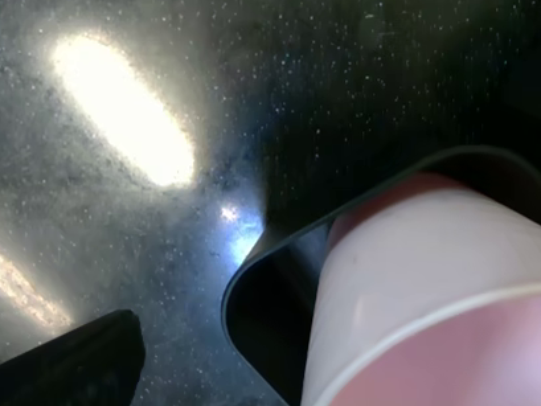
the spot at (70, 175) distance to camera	14.6 cm.
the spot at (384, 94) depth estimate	13.4 cm.
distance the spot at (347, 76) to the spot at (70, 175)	9.4 cm.
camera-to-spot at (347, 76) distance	13.2 cm.
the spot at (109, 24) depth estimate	13.0 cm.
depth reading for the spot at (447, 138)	13.8 cm.
